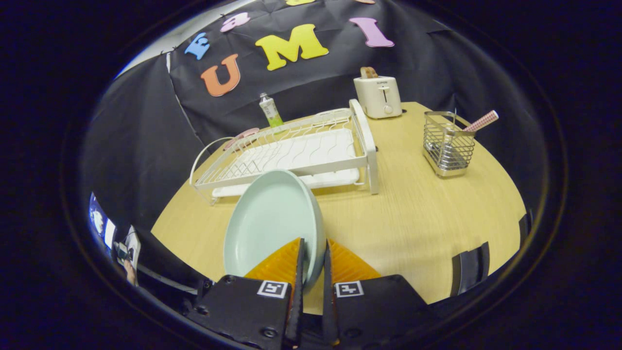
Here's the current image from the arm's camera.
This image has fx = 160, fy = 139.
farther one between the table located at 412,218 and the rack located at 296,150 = rack
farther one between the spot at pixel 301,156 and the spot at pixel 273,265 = spot at pixel 301,156
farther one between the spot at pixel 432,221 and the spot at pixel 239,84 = spot at pixel 239,84
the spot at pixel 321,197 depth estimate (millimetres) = 270
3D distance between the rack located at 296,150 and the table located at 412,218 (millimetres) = 346
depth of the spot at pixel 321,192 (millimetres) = 281
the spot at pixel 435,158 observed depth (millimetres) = 227
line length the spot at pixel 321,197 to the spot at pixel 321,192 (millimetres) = 15
